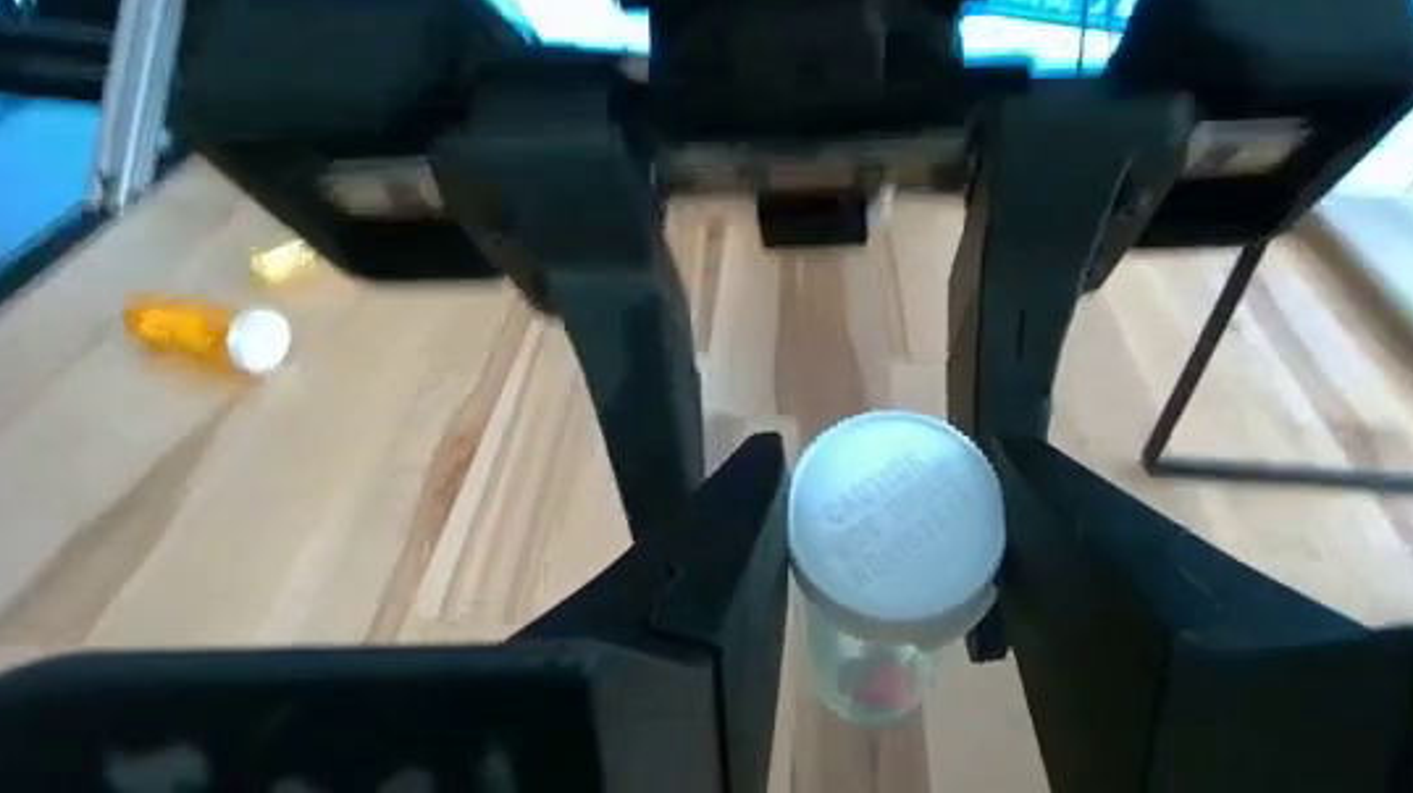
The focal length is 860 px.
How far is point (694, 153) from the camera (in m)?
0.140
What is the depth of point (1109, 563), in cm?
7.0
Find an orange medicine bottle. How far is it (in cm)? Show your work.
Pixel: (232, 337)
Edges: (126, 324), (290, 345)
Span in pixels = √((290 - 126)² + (345 - 324)²) = 165 px
Real span ≈ 7.4 cm
Distance from the camera = focal length · real span / span in pixels = 860 · 7.4 / 165 = 38.6 cm
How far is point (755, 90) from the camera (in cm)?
14.3
